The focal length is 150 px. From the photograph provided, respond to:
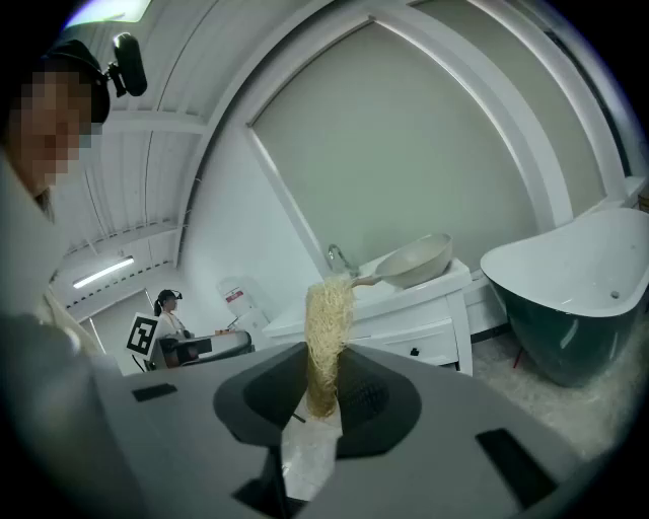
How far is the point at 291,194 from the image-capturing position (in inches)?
46.72

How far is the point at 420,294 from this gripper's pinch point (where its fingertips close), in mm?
415

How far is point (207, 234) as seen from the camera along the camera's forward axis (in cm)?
169.1

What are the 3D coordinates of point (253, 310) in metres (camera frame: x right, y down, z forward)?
(-0.754, 0.524, 1.519)

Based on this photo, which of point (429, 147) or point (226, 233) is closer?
point (429, 147)

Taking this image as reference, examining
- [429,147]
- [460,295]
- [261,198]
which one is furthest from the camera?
[261,198]

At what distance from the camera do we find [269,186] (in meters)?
1.07

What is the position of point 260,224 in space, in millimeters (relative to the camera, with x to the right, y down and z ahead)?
(-532, -313, 1215)

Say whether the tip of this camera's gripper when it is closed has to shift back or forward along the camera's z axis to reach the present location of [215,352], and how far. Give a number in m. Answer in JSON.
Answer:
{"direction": "forward", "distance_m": 0.055}

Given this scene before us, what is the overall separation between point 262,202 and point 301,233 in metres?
0.43

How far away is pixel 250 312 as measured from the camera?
4.907 ft

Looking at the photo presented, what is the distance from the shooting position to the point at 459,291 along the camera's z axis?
0.35m

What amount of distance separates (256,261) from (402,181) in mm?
1341

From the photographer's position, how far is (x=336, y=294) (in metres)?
0.11

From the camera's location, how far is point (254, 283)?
1500 mm

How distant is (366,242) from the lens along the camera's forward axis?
105.7 centimetres

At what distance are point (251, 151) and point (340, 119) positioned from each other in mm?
737

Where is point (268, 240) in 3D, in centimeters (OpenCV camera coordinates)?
(-45.9, -17.5, 122.7)

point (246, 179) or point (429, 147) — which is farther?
point (246, 179)

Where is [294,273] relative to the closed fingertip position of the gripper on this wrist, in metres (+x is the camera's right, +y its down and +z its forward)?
(-0.223, 0.038, 1.101)

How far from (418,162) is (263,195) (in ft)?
3.67

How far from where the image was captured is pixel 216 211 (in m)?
1.46

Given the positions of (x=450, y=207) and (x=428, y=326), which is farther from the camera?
(x=450, y=207)

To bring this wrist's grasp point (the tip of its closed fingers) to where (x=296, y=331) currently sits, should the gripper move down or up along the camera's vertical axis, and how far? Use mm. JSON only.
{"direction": "down", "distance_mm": 298}

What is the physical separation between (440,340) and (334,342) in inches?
20.44

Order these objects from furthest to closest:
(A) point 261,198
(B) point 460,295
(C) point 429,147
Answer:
(A) point 261,198
(C) point 429,147
(B) point 460,295

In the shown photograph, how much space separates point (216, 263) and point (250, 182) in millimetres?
1219
